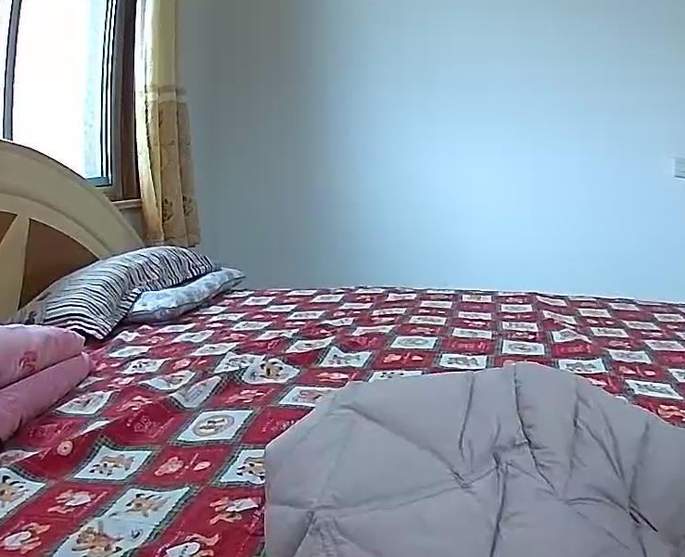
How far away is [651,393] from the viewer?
0.723m

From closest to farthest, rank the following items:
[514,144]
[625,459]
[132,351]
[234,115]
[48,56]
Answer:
[625,459], [132,351], [48,56], [514,144], [234,115]

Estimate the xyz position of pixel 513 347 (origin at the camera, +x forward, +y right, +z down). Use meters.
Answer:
(0.972, 0.300, 0.117)

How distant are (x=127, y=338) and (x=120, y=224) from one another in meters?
0.732

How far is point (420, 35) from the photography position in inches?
91.86

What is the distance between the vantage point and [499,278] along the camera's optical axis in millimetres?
2379

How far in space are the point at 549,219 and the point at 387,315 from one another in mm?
1330

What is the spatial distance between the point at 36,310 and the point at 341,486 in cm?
123.4

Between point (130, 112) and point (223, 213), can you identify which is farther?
point (223, 213)

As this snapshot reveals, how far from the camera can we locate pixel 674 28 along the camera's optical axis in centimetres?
204.5

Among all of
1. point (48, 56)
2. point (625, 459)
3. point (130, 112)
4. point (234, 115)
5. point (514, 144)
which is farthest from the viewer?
point (234, 115)

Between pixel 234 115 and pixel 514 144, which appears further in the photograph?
pixel 234 115

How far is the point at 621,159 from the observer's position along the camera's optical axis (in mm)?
2193

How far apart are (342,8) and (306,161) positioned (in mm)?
732

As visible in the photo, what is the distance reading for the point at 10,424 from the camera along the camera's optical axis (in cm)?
68.8

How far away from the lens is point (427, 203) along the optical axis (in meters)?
2.419

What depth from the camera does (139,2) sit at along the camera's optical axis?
6.127 ft

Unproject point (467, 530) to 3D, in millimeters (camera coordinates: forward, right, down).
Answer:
(243, 57, 117)

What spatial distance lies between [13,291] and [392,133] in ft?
5.352

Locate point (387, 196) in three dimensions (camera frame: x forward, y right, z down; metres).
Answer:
(2.456, 0.185, -0.359)

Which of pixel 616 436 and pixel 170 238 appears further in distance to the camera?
pixel 170 238

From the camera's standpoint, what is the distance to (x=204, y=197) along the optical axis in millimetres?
2656

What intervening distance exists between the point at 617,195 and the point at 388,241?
99.7 cm
